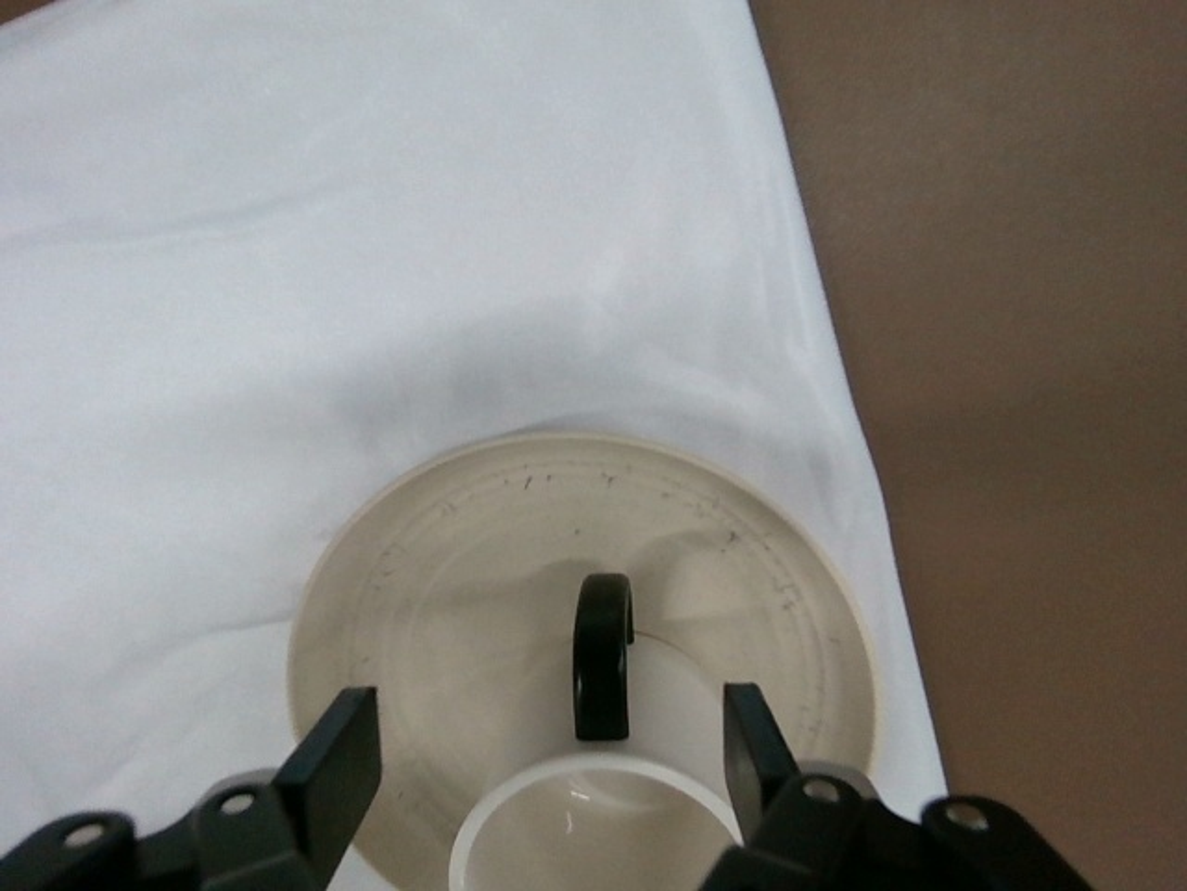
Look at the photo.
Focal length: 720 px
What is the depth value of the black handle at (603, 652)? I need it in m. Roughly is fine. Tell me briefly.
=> The black handle at (603, 652) is at a depth of 0.22 metres.
